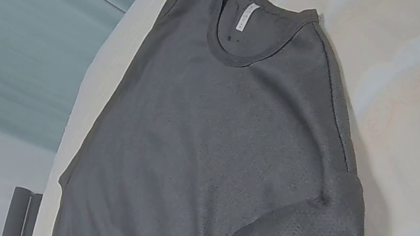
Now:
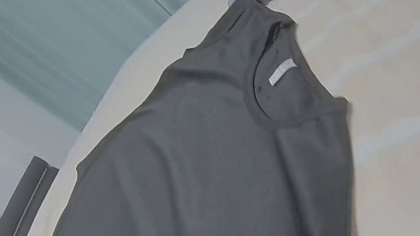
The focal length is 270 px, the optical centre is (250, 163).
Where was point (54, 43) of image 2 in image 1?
[12, 67]
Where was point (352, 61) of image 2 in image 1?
out of view
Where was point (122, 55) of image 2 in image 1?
[83, 64]
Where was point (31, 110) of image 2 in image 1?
[4, 141]
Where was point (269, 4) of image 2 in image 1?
out of view
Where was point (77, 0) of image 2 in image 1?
[27, 18]
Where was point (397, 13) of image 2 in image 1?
out of view
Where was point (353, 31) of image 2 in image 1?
out of view
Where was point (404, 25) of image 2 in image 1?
out of view
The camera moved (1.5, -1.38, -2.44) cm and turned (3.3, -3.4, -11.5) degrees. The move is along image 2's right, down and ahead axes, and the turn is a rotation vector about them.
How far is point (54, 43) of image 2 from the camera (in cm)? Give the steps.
Match in image 1: (12, 67)
Lens distortion: too large to triangulate
Depth ≈ 170.1 cm
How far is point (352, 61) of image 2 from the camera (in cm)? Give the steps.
Match in image 1: out of view, so can't triangulate
Depth ≈ 20.2 cm
